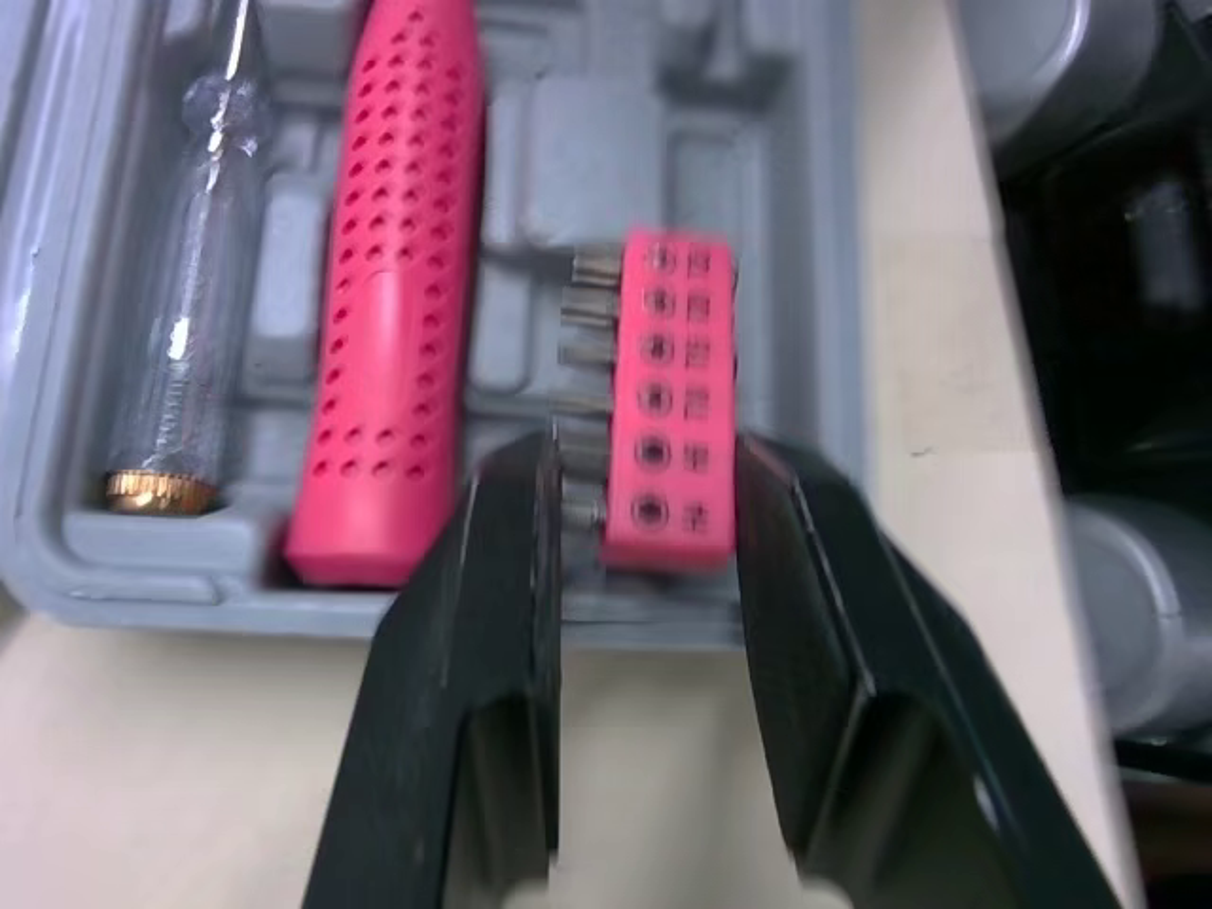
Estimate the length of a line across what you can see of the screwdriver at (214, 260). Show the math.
Physical span ≈ 1.5 cm
Endpoints: (150, 250), (252, 267)
Span in the image = √((252 - 150)² + (267 - 250)²) = 103 px
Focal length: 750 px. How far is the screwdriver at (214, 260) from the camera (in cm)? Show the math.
Distance = focal length · physical span / span in the image = 750 · 1.5 / 103 = 10.9 cm
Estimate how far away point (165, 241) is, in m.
0.113
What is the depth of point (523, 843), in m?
0.067
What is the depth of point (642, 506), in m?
0.091
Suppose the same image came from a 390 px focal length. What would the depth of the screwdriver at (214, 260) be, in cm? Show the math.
Distance = focal length · physical span / span in the image = 390 · 1.5 / 103 = 5.7 cm
